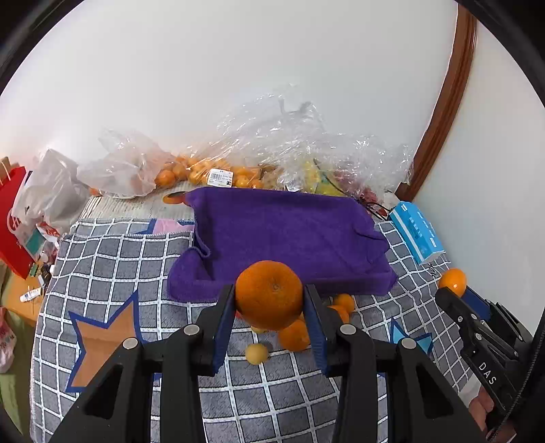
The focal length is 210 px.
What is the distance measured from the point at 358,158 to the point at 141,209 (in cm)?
45.2

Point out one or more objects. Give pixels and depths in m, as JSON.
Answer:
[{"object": "checked cloth", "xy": [119, 273], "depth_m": 0.261}, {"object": "purple towel", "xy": [290, 239], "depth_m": 0.376}]

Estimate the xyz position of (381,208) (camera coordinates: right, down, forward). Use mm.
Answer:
(300, -77, 499)

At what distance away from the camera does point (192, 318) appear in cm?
25.1

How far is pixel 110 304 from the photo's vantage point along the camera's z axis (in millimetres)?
225

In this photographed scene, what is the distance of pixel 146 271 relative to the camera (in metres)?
0.277

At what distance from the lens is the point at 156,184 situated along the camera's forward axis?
39.7 centimetres

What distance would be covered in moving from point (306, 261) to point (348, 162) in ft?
0.808

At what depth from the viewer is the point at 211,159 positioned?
41.8cm

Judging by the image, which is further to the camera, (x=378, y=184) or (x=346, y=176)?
(x=378, y=184)

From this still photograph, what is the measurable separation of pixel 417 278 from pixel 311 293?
0.397 meters

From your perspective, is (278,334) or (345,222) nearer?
(278,334)

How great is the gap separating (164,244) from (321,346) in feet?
1.030

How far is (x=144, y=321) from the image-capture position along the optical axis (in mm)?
222

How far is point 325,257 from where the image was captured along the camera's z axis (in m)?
0.363

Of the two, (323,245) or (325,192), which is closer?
(323,245)

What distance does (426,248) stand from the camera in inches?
14.63

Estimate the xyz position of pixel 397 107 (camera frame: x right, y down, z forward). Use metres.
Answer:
(0.375, -0.376, 0.437)
